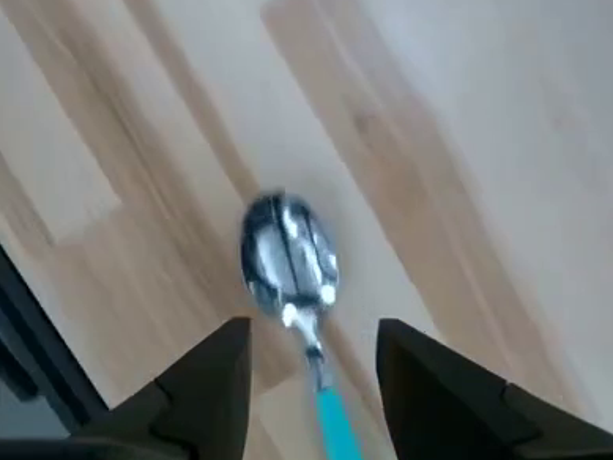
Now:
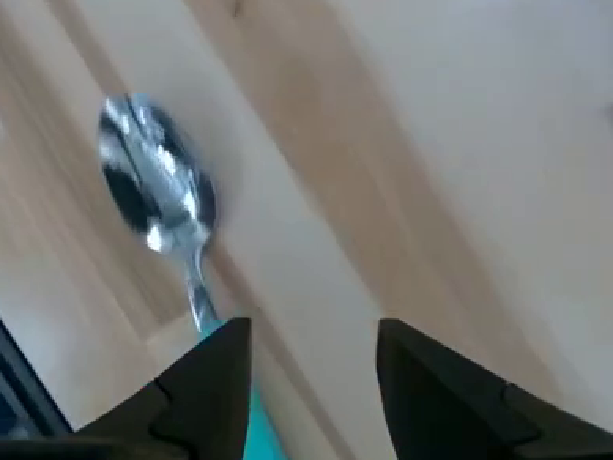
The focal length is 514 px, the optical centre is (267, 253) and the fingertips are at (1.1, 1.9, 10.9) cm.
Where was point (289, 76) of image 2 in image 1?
[401, 183]
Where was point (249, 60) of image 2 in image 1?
[369, 166]
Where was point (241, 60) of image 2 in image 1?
[362, 165]
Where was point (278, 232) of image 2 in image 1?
[384, 308]
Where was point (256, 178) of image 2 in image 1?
[368, 263]
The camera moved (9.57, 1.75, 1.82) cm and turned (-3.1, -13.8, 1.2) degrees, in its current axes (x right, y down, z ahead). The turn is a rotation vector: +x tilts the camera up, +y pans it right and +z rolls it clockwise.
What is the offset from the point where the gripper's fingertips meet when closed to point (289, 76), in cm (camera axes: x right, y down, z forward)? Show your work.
Match in image 1: (401, 183)
Lens distortion: small
With the camera's turn undone = (401, 183) rotated by (3.1, 13.8, -1.2) degrees = (545, 141)
Disparity in x = 545 − 289 = 256 px
Pixels from centre = 545 − 267 = 278 px
Depth = (focal length × move right − pixels from centre × move ahead) / disparity = (514 × 9.57 − 278 × 1.82) / 256 = (4918.98 − 505.96) / 256 = 4413.02 / 256 = 17.2 cm
Right of the camera = (x − centre x) × depth / focal length = (289 − 267) × 17.2 / 514 = 0.7 cm
Down from the camera = (y − centre y) × depth / focal length = (76 − 253) × 17.2 / 514 = -5.9 cm
Offset = (right, down, depth) − fingertips = (0.7, -5.9, 17.2) − (1.1, 1.9, 10.9) = (-0.4, -7.8, 6.3) cm
Between the fingers? no
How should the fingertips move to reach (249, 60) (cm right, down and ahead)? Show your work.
Match in image 1: (369, 166)
Lens distortion: small
With the camera's turn undone = (369, 166) rotated by (3.1, 13.8, -1.2) degrees = (507, 125)
Disparity in x = 507 − 249 = 258 px
Pixels from centre = 507 − 267 = 240 px
Depth = (focal length × move right − pixels from centre × move ahead) / disparity = (514 × 9.57 − 240 × 1.82) / 258 = (4918.98 − 436.8) / 258 = 4482.18 / 258 = 17.4 cm
Right of the camera = (x − centre x) × depth / focal length = (249 − 267) × 17.4 / 514 = -0.6 cm
Down from the camera = (y − centre y) × depth / focal length = (60 − 253) × 17.4 / 514 = -6.5 cm
Offset = (right, down, depth) − fingertips = (-0.6, -6.5, 17.4) − (1.1, 1.9, 10.9) = (-1.7, -8.4, 6.5) cm
Between the fingers? no
